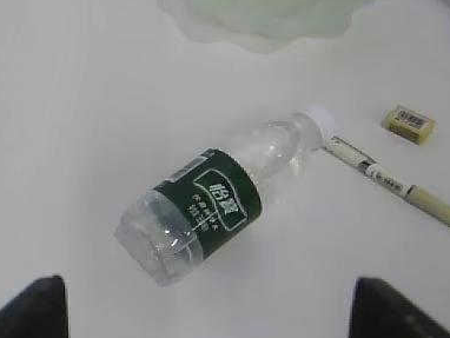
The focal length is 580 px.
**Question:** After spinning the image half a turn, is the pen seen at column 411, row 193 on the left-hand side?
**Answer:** yes

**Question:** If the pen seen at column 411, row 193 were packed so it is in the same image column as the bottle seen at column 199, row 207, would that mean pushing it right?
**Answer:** no

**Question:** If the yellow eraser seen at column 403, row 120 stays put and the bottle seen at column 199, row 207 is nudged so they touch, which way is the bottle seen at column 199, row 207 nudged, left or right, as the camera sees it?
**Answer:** right

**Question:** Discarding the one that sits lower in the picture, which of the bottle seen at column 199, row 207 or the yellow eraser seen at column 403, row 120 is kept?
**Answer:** the yellow eraser

